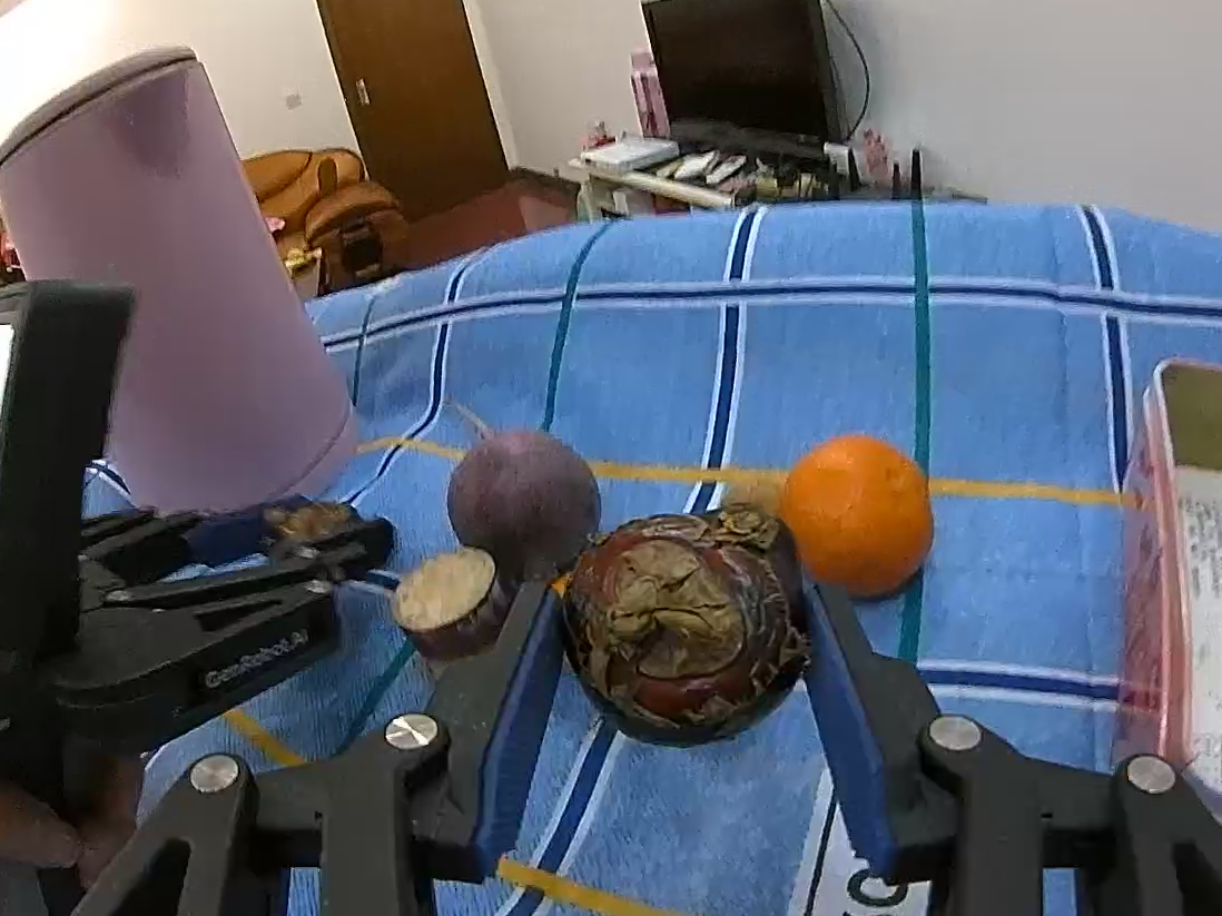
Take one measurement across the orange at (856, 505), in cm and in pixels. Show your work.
Real span ≈ 4.8 cm
Edges: (826, 442), (897, 588)
Apparent span = sqrt((897 - 826)^2 + (588 - 442)^2) = 162 px
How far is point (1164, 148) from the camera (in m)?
0.957
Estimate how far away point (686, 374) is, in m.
0.285
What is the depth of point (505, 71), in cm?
368.7
